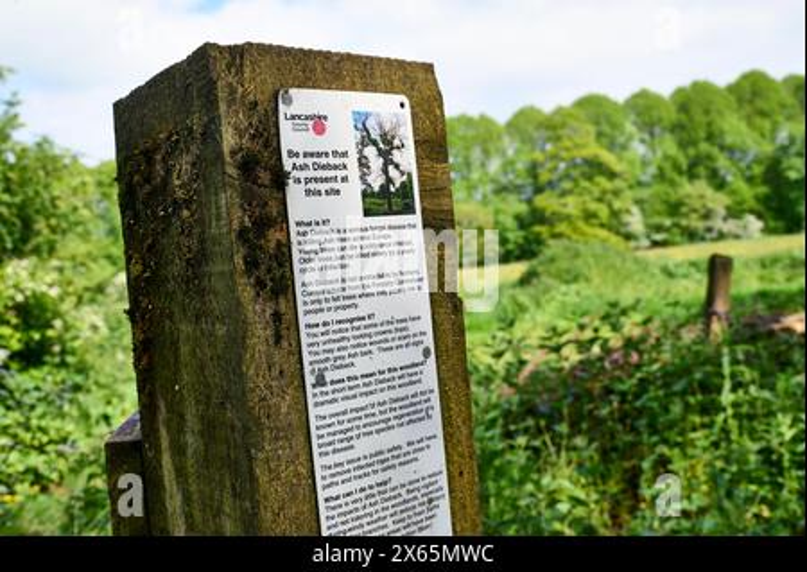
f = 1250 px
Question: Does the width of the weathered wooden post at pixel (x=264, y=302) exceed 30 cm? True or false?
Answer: False

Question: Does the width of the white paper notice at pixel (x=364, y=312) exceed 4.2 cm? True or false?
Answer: True

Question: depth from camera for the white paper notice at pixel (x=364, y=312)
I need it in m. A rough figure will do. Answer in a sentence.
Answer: The white paper notice at pixel (x=364, y=312) is at a depth of 0.66 m.

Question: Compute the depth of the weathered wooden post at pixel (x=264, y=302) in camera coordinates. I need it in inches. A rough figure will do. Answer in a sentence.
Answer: The weathered wooden post at pixel (x=264, y=302) is at a depth of 25 in.

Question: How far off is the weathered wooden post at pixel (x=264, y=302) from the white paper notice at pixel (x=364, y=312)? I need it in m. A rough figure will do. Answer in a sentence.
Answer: The Euclidean distance from the white paper notice at pixel (x=364, y=312) to the weathered wooden post at pixel (x=264, y=302) measures 0.06 m.

